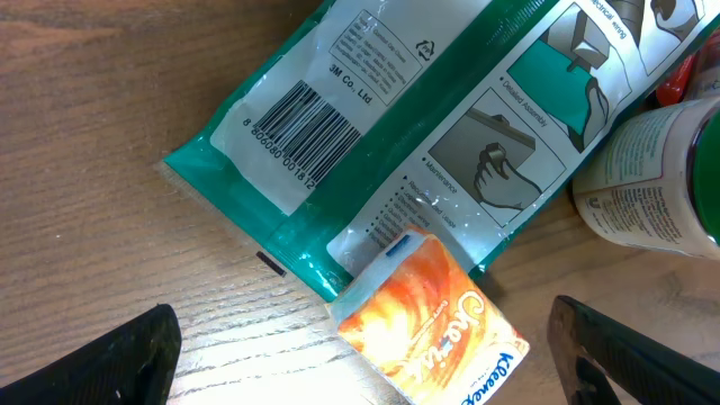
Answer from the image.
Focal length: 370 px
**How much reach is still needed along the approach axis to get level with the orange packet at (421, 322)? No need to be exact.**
Around 0.03 metres

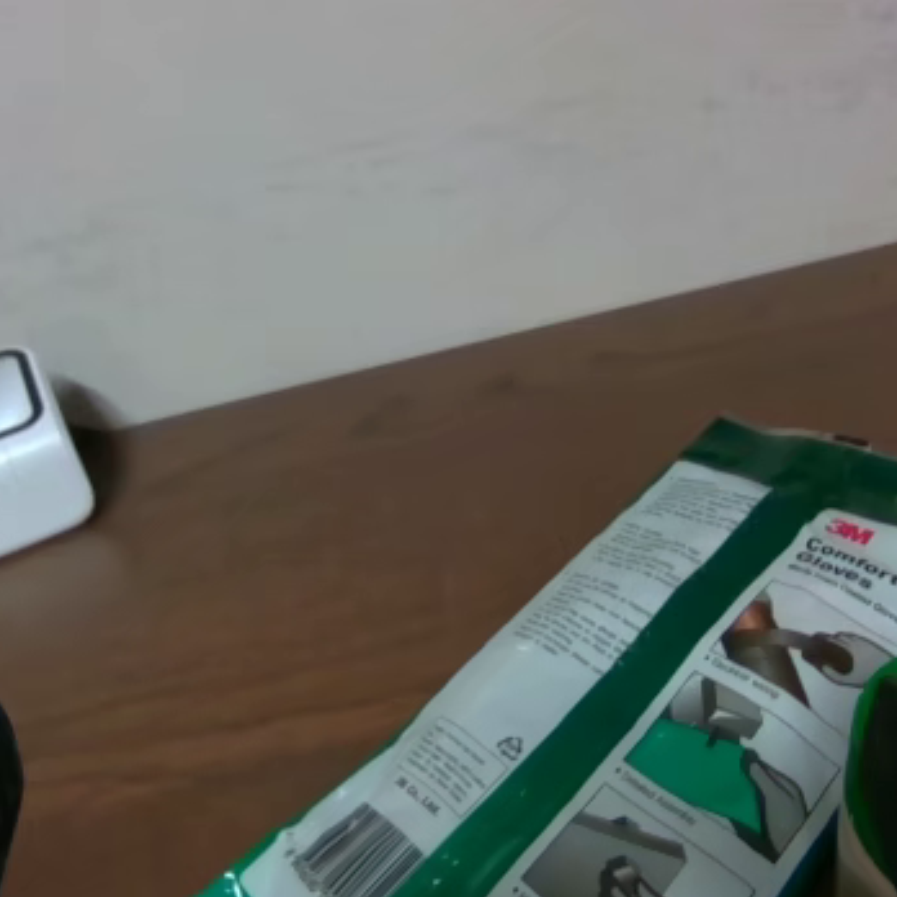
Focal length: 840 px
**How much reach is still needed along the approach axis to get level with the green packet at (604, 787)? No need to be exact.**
Around 0.12 metres

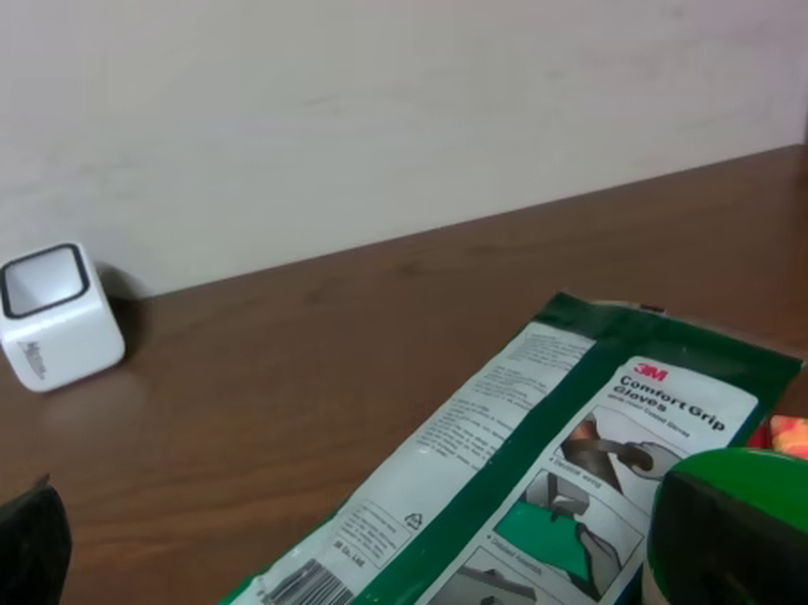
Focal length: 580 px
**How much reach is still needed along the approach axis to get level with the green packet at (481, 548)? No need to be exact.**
Around 0.12 metres

